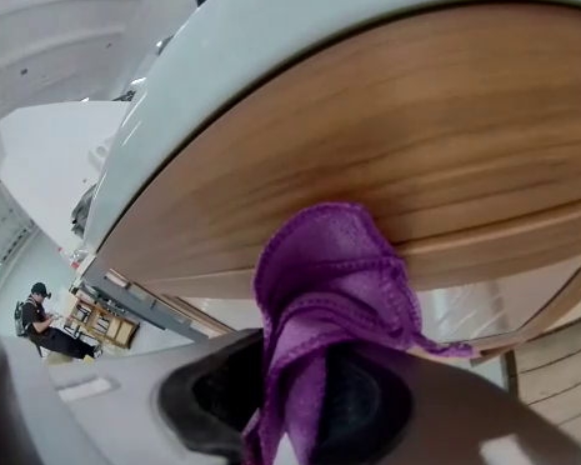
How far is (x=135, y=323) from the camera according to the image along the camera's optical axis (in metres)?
1.56

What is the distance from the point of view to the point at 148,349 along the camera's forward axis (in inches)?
48.87

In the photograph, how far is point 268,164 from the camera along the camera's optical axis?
0.262 feet

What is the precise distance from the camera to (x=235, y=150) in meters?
0.08

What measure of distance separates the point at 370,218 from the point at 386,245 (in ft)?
0.06

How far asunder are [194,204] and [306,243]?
72 millimetres

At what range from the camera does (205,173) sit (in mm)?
90

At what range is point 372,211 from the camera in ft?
0.31

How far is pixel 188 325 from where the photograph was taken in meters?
0.91

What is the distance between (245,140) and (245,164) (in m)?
0.01

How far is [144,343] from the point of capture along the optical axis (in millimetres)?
1328

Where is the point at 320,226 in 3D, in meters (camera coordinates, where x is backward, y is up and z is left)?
(-0.094, 0.003, -0.015)

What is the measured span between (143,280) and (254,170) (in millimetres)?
290

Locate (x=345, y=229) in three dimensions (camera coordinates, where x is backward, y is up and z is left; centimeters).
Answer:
(-9.2, 0.2, -2.7)

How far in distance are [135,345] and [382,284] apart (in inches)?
90.97

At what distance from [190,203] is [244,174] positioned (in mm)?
46

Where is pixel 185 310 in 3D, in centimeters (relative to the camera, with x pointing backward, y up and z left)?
(-29.3, -13.7, 18.5)

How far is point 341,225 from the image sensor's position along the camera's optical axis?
9.1cm
